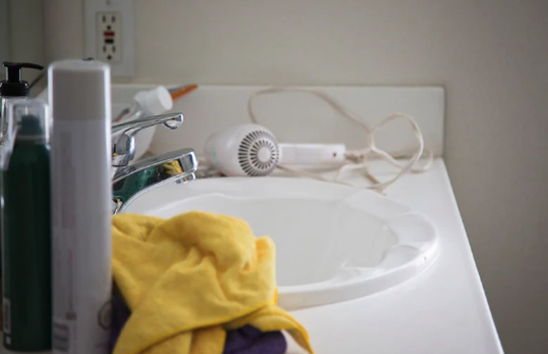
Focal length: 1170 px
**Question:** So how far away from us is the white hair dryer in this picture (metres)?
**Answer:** The depth is 1.48 m.

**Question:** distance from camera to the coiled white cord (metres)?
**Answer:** 1.56 m from the camera.

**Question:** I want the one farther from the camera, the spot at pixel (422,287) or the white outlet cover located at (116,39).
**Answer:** The white outlet cover located at (116,39) is further.

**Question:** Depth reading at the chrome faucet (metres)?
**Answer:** I'd estimate 1.13 m.

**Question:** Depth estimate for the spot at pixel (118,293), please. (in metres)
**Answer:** It's 0.97 m away.

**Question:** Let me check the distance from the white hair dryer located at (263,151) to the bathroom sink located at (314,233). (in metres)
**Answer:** Estimated: 0.13 m.

